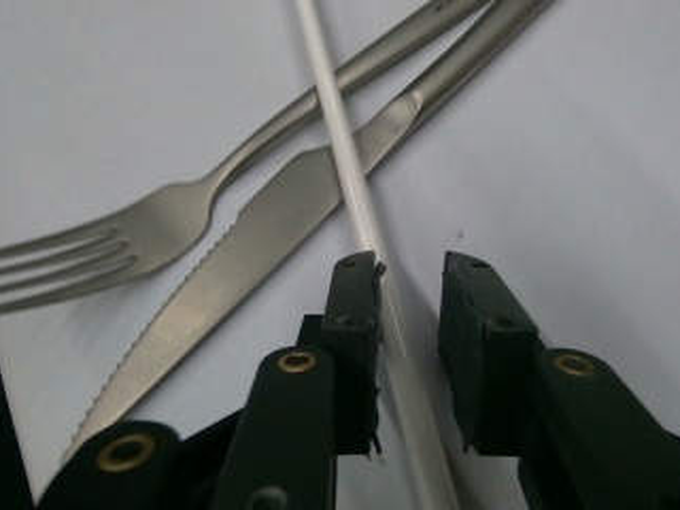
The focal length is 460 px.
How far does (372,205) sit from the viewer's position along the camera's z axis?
0.128 metres

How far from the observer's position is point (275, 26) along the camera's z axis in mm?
160

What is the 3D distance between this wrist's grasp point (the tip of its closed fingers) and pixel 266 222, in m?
0.042

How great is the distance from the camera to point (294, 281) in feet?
0.404

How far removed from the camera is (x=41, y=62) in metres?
0.169

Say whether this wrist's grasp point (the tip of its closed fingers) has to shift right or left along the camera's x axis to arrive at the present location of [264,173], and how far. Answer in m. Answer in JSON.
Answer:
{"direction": "left", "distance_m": 0.037}

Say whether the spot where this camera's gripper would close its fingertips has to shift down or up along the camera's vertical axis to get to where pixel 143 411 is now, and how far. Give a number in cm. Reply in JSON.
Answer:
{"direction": "down", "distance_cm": 3.2}

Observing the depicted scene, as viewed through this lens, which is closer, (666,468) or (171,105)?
(666,468)

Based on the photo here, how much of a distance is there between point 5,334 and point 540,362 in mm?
137

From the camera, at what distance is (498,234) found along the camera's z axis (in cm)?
11.9

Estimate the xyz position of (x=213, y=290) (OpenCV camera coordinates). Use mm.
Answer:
(-34, 9, 125)

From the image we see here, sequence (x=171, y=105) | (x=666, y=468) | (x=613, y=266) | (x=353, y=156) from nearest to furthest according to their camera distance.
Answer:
(x=666, y=468) < (x=613, y=266) < (x=353, y=156) < (x=171, y=105)

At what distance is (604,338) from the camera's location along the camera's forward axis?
0.105 metres

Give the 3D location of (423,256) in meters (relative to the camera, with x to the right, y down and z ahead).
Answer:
(0.022, 0.000, 0.120)

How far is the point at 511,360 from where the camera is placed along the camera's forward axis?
6.7cm

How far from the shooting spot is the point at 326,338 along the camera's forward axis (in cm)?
7.1

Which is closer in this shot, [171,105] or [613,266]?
[613,266]

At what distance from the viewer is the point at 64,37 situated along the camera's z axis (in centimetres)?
17.3

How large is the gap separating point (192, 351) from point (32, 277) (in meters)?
0.054

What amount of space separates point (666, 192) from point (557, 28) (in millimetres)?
63

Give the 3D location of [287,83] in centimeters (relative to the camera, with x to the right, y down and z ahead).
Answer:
(-1.7, -5.5, 14.9)

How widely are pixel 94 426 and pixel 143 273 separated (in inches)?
1.57

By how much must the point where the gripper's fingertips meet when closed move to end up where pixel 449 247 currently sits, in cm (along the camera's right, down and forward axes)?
(1.4, -0.8, 0.8)

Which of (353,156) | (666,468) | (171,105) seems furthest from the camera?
(171,105)

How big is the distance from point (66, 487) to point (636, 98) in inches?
6.13

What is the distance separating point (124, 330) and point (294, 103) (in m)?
0.082
